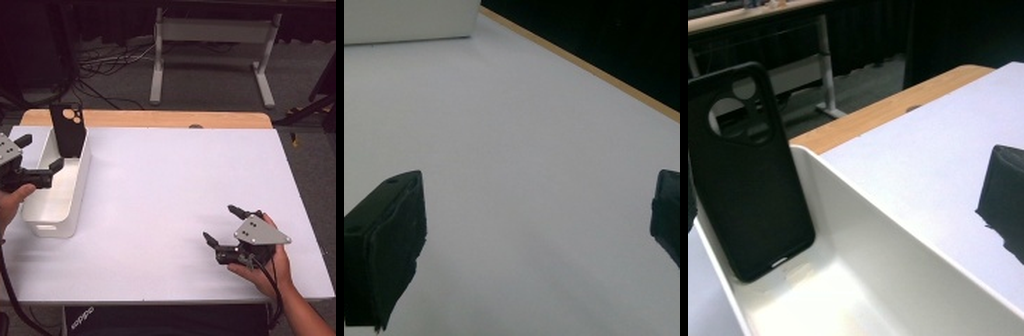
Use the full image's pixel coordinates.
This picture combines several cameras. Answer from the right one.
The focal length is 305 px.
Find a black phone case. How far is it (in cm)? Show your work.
Pixel: (747, 174)
Edges: (707, 74), (786, 259)
Size in the image = sqrt((786 - 707)^2 + (259 - 74)^2) = 201 px
Actual size: about 16.4 cm
Depth = focal length * actual size / size in the image = 305 * 16.4 / 201 = 24.9 cm
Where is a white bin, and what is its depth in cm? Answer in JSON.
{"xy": [883, 237], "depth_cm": 18.5}
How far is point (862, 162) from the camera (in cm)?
38.6
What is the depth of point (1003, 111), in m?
0.45
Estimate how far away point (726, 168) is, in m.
0.22
